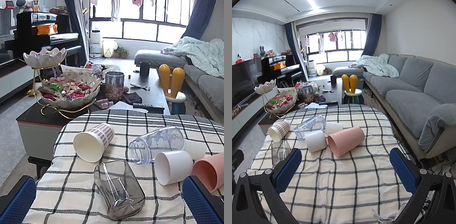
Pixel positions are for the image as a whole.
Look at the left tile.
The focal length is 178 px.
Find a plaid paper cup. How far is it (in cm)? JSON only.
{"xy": [94, 141], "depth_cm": 37.8}
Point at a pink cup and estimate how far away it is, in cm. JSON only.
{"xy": [216, 170], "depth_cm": 28.8}
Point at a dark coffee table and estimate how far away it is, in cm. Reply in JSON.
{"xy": [53, 115], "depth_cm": 77.5}
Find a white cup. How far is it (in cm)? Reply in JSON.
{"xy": [173, 167], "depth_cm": 31.6}
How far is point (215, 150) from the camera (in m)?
0.45
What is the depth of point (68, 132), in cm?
50.5
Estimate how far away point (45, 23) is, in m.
2.38
